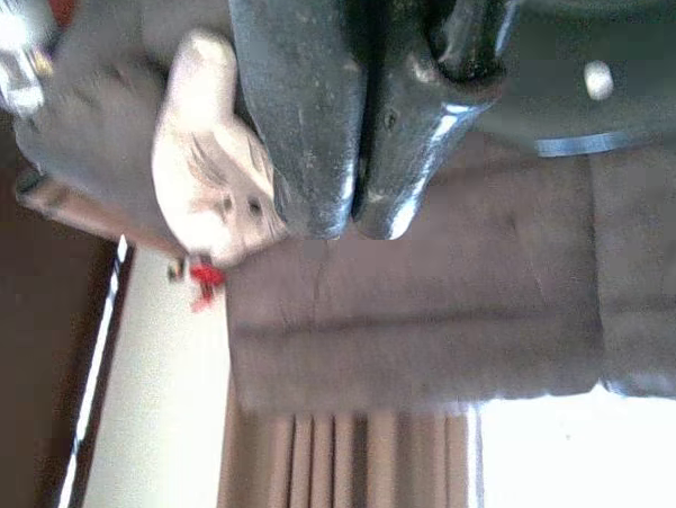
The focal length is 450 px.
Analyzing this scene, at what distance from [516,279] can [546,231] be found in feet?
0.337

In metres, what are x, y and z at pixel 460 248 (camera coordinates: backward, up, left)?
(-0.868, 0.011, -0.236)

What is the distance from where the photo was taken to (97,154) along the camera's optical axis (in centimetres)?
98.2

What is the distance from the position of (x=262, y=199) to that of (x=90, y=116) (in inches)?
17.28

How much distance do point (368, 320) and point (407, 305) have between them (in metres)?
0.088

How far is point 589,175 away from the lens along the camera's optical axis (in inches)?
32.11

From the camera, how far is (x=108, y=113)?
0.926m

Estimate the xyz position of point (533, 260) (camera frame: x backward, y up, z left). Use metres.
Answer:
(-0.831, -0.012, -0.363)

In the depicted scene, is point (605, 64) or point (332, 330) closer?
point (605, 64)

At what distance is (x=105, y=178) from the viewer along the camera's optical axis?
3.373 feet

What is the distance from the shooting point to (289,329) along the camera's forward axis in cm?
98.3

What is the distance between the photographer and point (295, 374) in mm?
972

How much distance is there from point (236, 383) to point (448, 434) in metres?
0.544

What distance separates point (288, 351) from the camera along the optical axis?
0.981 metres

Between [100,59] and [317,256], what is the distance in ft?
1.976

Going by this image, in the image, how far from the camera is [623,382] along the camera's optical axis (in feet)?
2.590

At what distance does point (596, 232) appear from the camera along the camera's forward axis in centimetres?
81.0

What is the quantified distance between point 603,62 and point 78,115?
97.8cm

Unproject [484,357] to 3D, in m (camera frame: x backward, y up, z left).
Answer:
(-0.851, -0.197, -0.278)

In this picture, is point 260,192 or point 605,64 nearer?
point 605,64
